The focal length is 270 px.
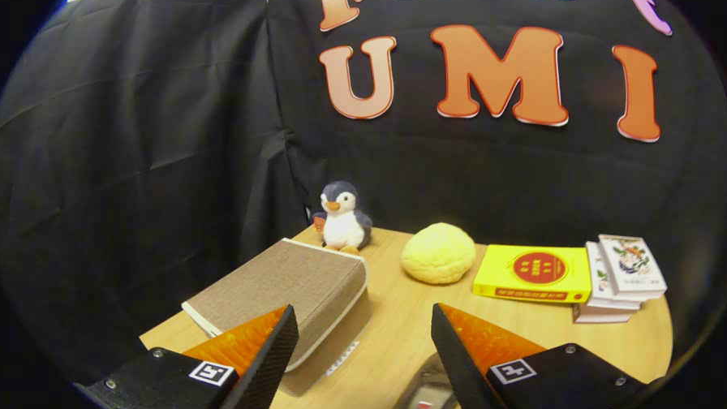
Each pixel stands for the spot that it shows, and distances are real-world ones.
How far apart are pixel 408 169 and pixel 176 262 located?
3.011 ft

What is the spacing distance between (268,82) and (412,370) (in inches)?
47.83

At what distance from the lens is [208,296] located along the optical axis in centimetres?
36.0

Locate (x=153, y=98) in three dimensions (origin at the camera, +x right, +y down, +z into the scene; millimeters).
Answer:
(-724, -412, 630)

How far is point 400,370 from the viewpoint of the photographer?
1.233ft

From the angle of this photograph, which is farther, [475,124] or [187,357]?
[475,124]

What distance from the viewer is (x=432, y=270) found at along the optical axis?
0.568 metres

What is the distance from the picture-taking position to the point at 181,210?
2.604 feet

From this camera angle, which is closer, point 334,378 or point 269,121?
point 334,378

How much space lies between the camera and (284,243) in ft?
1.698

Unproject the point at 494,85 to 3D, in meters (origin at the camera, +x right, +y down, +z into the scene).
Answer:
(0.355, -0.370, 0.594)

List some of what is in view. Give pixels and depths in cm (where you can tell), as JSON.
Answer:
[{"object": "plush penguin", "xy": [342, 216], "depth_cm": 72.3}, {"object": "yellow bun-shaped toy", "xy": [439, 252], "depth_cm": 56.3}, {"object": "wooden table", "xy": [376, 393], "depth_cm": 33.1}, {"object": "storage box", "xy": [291, 287], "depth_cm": 38.3}, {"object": "single shoe", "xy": [421, 405]}, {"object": "yellow book", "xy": [533, 274], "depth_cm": 49.1}]

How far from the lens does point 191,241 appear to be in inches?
32.86

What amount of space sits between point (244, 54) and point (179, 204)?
2.485 feet

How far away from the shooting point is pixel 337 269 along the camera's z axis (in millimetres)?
421

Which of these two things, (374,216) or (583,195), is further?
(374,216)

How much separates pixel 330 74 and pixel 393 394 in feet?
3.550

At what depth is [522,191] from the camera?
2.176 feet
